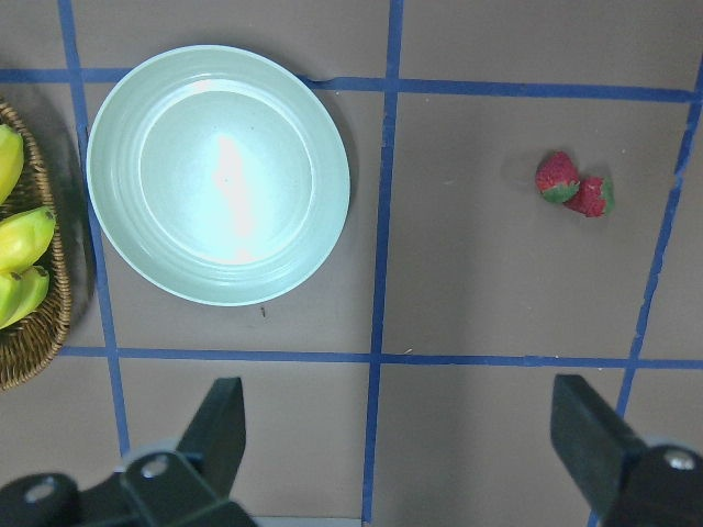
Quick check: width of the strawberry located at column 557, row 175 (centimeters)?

Approximately 3.1cm

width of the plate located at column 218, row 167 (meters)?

Approximately 0.195m

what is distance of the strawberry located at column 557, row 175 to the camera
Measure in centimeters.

Approximately 38.8cm

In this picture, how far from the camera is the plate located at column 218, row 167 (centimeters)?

Approximately 40.1cm

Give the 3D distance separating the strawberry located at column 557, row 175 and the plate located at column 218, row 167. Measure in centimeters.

Approximately 26.1cm

